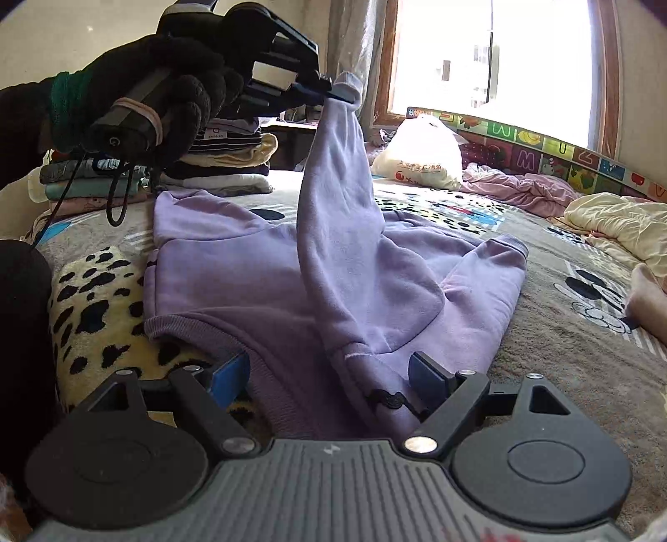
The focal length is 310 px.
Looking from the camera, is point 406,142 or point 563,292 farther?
point 406,142

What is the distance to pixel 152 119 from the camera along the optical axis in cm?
15.1

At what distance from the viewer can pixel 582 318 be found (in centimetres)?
29.0

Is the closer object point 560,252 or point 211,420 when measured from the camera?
point 211,420

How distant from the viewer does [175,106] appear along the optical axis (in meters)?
0.16

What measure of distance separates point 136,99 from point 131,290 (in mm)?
157

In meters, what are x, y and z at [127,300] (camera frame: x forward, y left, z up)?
(0.214, 0.165, -0.015)

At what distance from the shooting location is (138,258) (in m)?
0.28

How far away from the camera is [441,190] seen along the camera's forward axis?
1111mm

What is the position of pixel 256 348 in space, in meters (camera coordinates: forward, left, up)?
(0.170, 0.042, -0.038)

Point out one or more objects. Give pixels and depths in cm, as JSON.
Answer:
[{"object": "alphabet mat", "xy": [538, 152], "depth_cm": 129.0}]

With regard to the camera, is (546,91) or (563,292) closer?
(563,292)

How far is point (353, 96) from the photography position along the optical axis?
9.86 inches

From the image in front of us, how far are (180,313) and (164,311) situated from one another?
0.01 meters

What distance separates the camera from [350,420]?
13.9 centimetres

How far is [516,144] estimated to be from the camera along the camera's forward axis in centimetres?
135.5

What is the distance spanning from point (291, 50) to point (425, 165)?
985 millimetres

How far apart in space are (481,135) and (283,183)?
1292 millimetres
